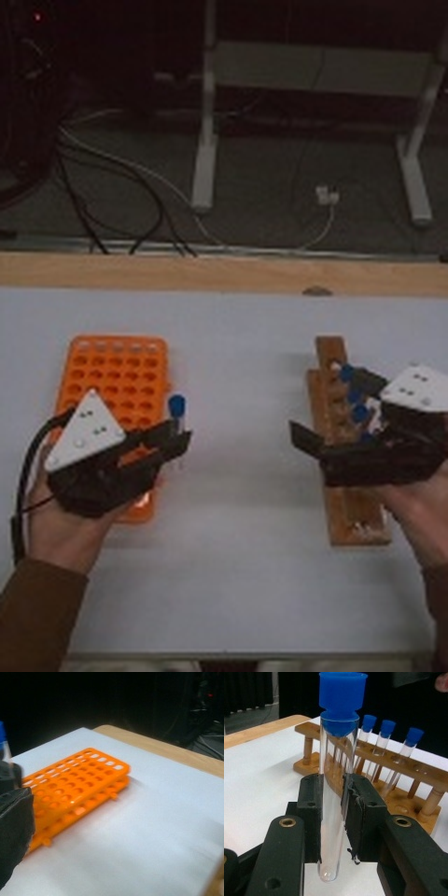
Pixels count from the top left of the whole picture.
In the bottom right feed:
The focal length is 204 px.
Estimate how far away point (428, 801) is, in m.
0.257
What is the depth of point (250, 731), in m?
0.549
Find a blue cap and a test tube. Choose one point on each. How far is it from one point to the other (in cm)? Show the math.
Blue cap: pixel (342, 700), depth ≈ 5.6 cm
Test tube: pixel (335, 812), depth ≈ 8.2 cm
Gap across the image ≈ 3.4 cm
Depth gap = 8.2 - 5.6 = 2.6 cm
Distance = √(gap across the image² + depth gap²) = √(3.4² + 2.6²) = 4.3 cm
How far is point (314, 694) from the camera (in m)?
1.294
